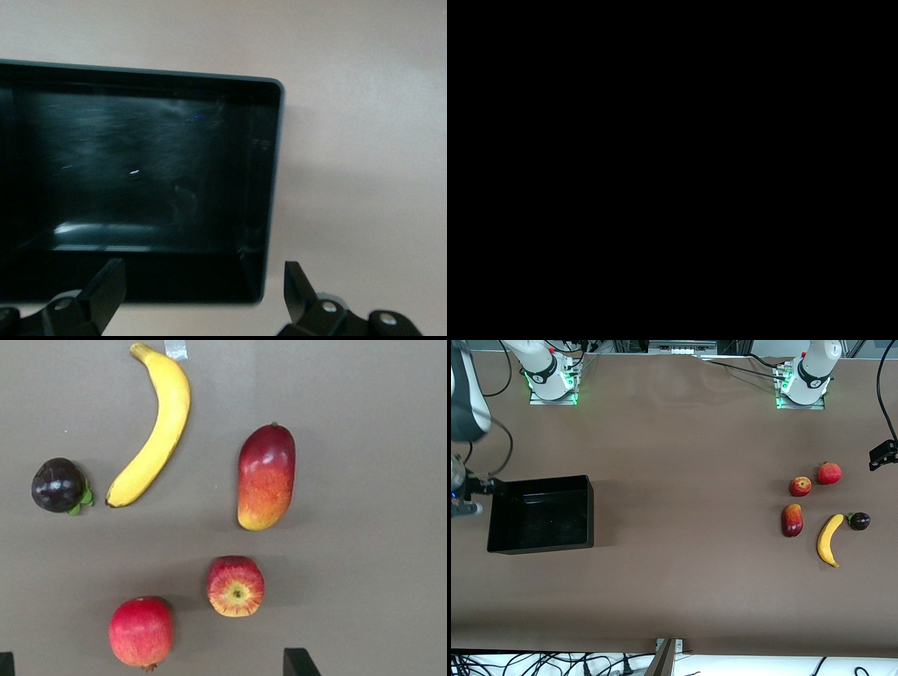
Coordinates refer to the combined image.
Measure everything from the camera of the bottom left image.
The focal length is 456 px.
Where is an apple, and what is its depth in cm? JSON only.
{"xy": [237, 584], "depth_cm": 51.1}
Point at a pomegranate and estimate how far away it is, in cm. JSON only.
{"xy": [141, 631], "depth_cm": 51.4}
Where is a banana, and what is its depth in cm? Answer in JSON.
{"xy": [156, 428], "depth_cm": 51.3}
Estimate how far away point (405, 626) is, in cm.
57.3
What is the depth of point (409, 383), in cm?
52.9
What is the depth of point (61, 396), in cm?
54.1
